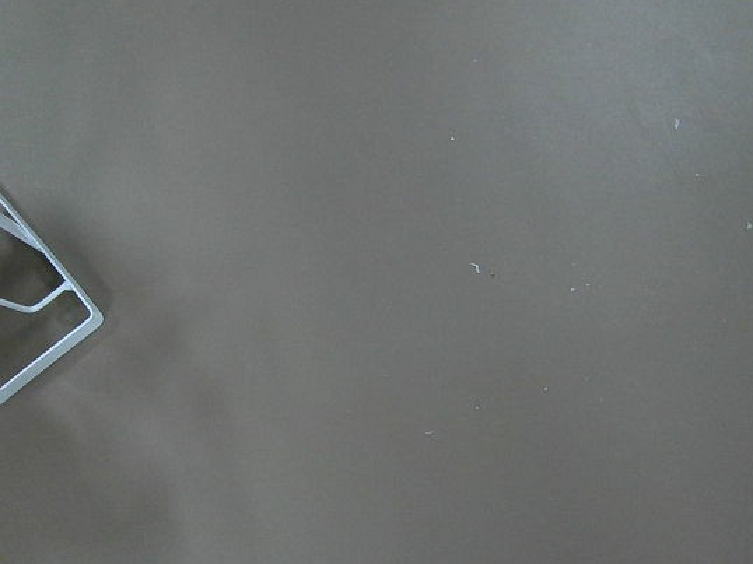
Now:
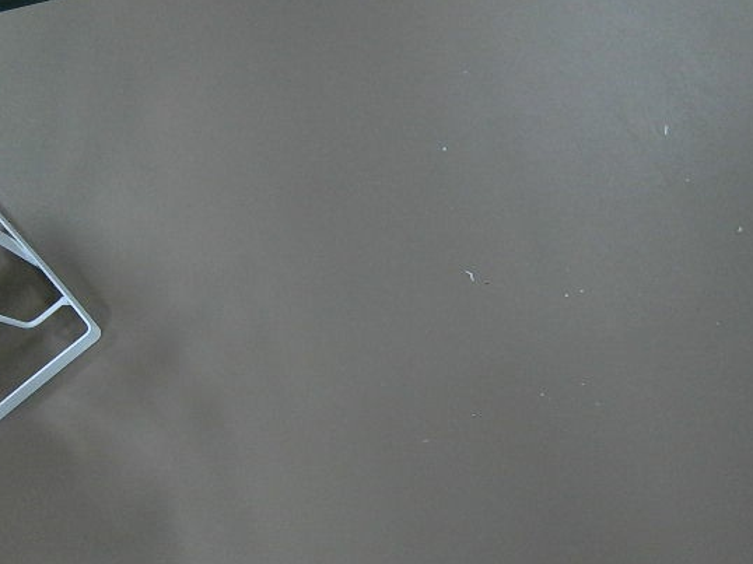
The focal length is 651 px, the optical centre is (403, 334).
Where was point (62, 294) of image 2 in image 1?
[64, 279]
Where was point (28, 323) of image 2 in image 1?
[30, 308]
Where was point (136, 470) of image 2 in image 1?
[137, 458]
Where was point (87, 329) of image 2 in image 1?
[89, 315]
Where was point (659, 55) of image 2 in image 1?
[672, 46]
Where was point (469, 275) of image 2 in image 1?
[475, 267]
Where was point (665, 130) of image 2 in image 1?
[676, 123]
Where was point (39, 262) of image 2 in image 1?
[42, 246]
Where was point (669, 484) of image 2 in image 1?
[672, 481]
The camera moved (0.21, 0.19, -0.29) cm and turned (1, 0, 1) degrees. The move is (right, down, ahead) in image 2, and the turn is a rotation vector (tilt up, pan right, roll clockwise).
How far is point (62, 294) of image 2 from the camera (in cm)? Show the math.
Same point in image 1: (64, 279)
Lens distortion: small
Without the rotation = (64, 279) rotated by (-1, 0, -1) degrees = (64, 296)
Disparity in x = 64 - 62 = 2 px, too small to triangulate
Estimated depth ≈ 39.4 cm
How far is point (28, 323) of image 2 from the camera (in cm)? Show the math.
Same point in image 1: (30, 308)
Lens distortion: small
Without the rotation = (30, 308) rotated by (-1, 0, -1) degrees = (30, 326)
Disparity in y = 326 - 323 = 3 px, too small to triangulate
Estimated depth ≈ 38.4 cm
